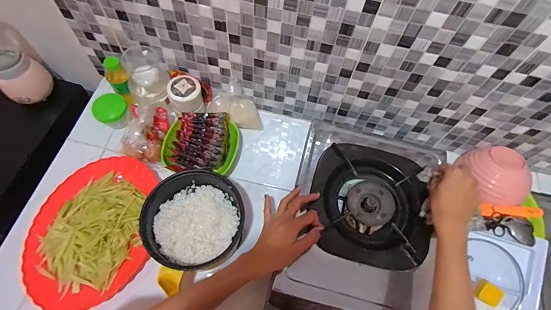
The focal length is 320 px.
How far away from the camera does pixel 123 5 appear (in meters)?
0.58

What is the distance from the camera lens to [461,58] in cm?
52.6

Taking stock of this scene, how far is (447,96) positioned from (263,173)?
40.6 centimetres

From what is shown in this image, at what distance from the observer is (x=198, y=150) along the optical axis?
0.65 metres

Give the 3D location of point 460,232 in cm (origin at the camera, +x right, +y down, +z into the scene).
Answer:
(27.2, 11.4, 46.3)

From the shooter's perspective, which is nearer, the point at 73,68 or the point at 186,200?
the point at 186,200

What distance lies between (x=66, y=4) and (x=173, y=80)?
0.766 feet

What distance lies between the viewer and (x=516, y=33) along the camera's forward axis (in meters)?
0.47

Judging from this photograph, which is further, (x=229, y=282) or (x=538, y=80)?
(x=538, y=80)

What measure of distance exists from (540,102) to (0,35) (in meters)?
1.17

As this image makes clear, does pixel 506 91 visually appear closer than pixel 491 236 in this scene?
Yes

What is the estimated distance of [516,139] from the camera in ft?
2.18

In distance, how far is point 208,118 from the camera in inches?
26.82

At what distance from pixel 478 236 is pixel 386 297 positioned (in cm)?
22.6

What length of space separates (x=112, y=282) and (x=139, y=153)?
0.25 m

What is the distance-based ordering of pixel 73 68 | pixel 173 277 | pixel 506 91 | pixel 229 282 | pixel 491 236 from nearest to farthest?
pixel 229 282 → pixel 173 277 → pixel 506 91 → pixel 491 236 → pixel 73 68

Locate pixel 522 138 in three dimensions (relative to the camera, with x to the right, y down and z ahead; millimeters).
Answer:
(520, -35, 661)

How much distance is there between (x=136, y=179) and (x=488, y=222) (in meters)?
0.73

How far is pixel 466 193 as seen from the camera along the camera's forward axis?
1.595 ft

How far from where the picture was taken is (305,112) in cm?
74.9

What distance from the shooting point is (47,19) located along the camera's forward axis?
84.3 cm

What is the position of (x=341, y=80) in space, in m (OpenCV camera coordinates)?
(0.133, -0.149, 0.634)

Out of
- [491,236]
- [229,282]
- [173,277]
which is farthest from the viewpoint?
[491,236]
